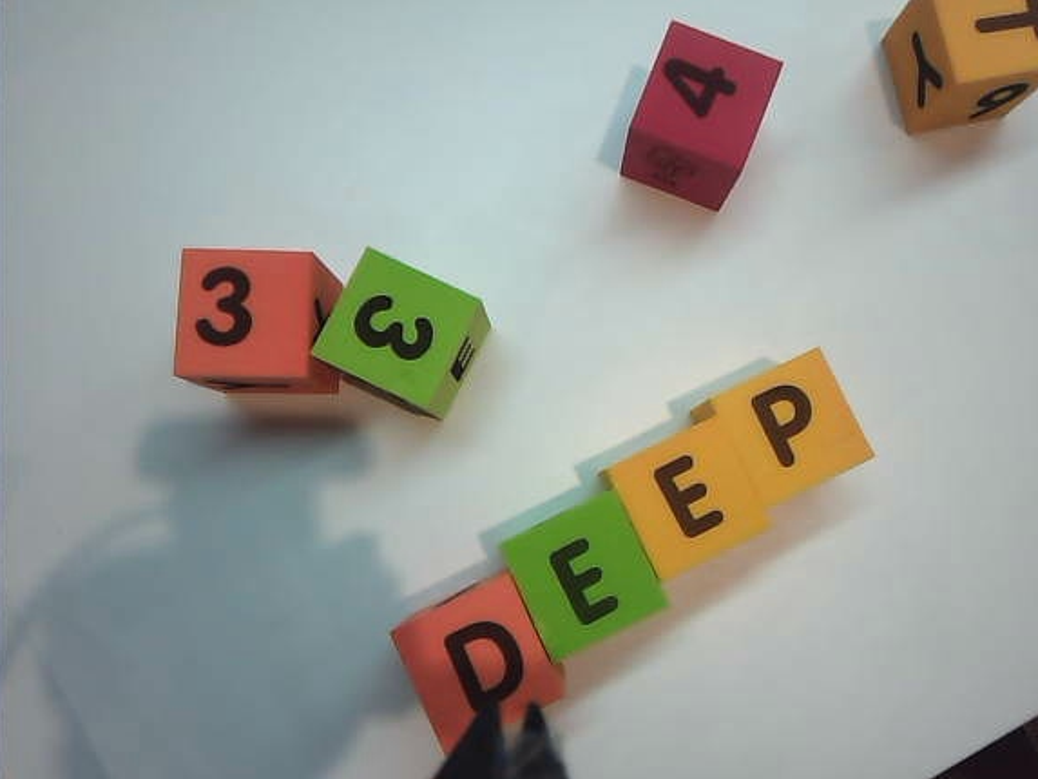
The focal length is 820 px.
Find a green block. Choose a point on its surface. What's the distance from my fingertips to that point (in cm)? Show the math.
Where the fingertips would meet: at (509, 735), depth ≈ 9.5 cm
Green block: at (403, 330), depth ≈ 32.5 cm
Ahead = object depth - fingertip depth = 32.5 - 9.5 = 23.0 cm
Right of the fingertips ≈ -6.5 cm
Down from the fingertips ≈ -6.8 cm
Straight-line distance = √(ahead² + right² + down²) = √(23.0² + (-6.5)² + (-6.8)²) = 24.8 cm
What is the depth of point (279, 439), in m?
0.368
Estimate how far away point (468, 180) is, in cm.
38.5
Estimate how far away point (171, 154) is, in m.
0.380
